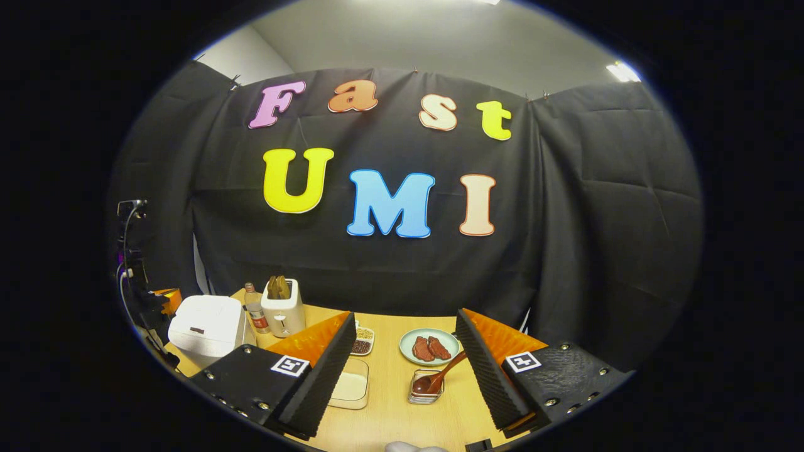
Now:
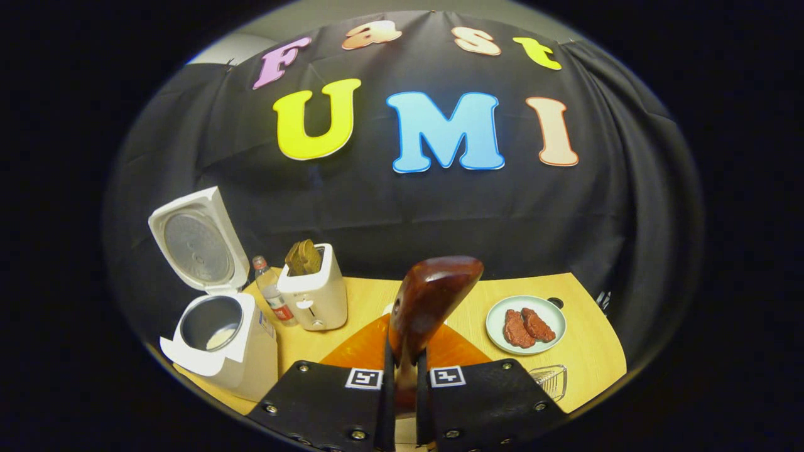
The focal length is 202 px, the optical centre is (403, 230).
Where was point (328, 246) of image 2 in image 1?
[294, 281]
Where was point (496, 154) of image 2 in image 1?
[424, 226]
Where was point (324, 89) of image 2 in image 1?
[305, 153]
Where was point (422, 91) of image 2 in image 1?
[377, 170]
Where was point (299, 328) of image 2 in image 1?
[270, 334]
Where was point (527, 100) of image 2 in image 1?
[462, 178]
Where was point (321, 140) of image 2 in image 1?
[297, 199]
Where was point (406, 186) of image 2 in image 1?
[355, 244]
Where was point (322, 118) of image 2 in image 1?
[300, 179]
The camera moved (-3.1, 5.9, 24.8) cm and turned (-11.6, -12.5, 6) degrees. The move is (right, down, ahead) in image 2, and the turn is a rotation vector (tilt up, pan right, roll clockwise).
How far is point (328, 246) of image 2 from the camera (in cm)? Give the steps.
Match in image 1: (294, 281)
Lens distortion: too large to triangulate
Depth ≈ 52.3 cm
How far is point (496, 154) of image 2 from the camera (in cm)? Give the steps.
Match in image 1: (424, 226)
Lens distortion: too large to triangulate
Depth ≈ 54.6 cm
